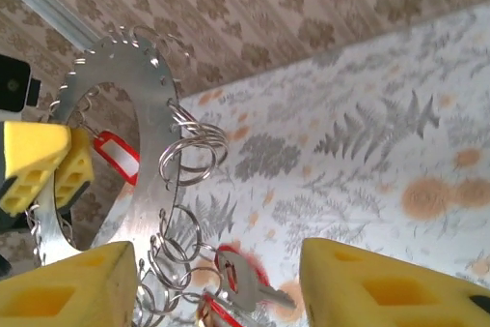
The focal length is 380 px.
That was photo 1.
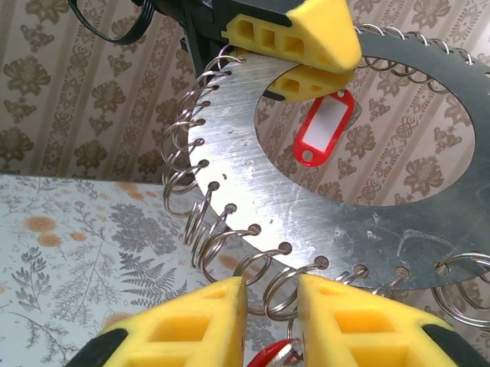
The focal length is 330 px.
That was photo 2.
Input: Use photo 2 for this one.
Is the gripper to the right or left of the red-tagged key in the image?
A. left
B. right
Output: A
